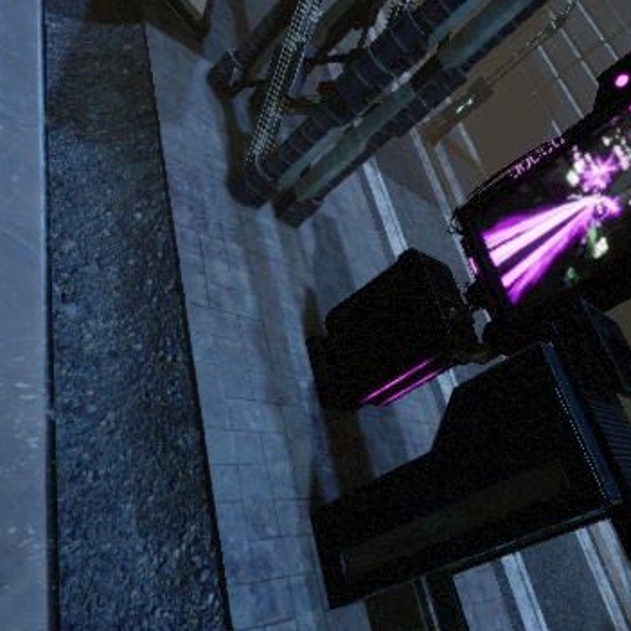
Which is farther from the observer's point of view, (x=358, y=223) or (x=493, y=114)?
(x=493, y=114)

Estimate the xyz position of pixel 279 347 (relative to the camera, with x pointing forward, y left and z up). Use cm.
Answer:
(808, 44, -46)

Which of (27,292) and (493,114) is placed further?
(493,114)

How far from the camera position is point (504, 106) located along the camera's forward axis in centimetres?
2243

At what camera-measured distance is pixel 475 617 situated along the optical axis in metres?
7.86

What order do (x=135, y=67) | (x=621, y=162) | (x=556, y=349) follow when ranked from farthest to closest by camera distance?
1. (x=135, y=67)
2. (x=621, y=162)
3. (x=556, y=349)

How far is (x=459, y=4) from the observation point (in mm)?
6996

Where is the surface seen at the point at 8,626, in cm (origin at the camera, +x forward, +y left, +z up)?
(474, 232, -240)

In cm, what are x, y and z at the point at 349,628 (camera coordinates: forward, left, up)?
(634, -41, -352)

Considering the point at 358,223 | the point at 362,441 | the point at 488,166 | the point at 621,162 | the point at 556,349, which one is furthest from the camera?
the point at 488,166

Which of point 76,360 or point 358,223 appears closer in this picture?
point 76,360

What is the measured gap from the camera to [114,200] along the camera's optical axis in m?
8.40

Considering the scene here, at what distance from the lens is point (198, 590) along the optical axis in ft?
18.9

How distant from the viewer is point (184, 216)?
8.19 meters

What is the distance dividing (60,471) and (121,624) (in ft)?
5.41

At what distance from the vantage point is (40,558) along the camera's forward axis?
5140 millimetres

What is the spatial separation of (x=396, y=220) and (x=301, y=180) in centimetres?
444

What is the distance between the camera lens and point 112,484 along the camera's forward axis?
20.8 ft

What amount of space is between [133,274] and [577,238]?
5.44 m

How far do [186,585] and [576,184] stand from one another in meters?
5.88

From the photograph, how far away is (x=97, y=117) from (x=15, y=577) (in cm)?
663

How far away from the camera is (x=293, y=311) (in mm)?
8743

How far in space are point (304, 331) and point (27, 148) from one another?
4090 millimetres
